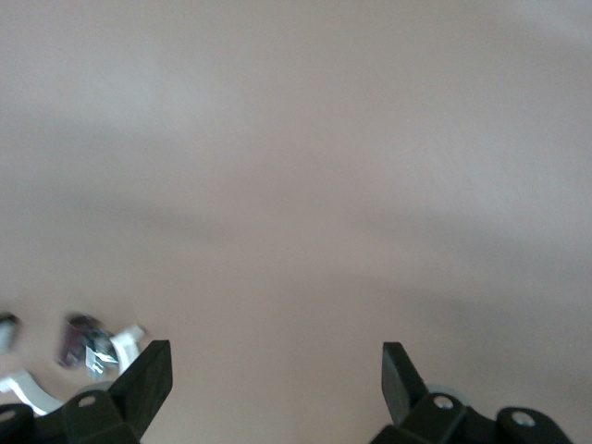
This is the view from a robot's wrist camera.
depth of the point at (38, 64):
40.4 cm
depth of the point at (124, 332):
45.1 cm
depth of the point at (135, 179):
42.4 cm
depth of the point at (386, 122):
40.4 cm
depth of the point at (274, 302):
44.7 cm
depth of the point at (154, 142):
41.6 cm
